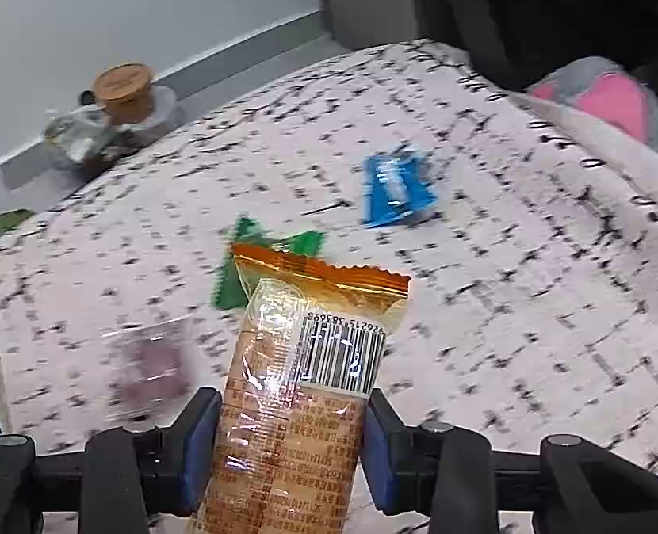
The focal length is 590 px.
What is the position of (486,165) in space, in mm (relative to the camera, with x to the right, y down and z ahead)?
(95, -61, 345)

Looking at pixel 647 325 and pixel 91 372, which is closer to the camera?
pixel 647 325

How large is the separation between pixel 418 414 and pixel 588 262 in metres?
0.121

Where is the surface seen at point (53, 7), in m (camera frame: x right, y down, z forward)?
(-0.607, -0.581, 1.126)

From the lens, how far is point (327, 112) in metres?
0.428

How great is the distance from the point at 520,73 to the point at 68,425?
36.4 cm

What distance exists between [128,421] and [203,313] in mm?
78

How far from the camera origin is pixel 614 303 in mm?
280

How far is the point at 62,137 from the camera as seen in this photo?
114.0cm

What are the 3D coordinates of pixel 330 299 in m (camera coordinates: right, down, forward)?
(0.000, 0.007, 0.130)

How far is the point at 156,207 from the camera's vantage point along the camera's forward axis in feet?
1.300

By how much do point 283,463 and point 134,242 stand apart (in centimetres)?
29.9

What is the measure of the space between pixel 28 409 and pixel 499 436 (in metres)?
0.261

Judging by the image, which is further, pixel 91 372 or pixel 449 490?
pixel 91 372

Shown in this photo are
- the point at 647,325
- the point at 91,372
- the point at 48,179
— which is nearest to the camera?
the point at 647,325

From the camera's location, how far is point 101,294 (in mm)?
356

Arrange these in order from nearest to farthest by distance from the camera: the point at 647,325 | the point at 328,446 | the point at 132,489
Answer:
the point at 132,489 < the point at 328,446 < the point at 647,325

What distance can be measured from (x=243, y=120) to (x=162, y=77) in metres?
1.028

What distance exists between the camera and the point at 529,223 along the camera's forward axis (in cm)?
32.0

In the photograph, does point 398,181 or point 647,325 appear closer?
point 647,325

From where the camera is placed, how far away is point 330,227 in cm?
35.3

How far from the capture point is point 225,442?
0.120 meters

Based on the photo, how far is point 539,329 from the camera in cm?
27.8
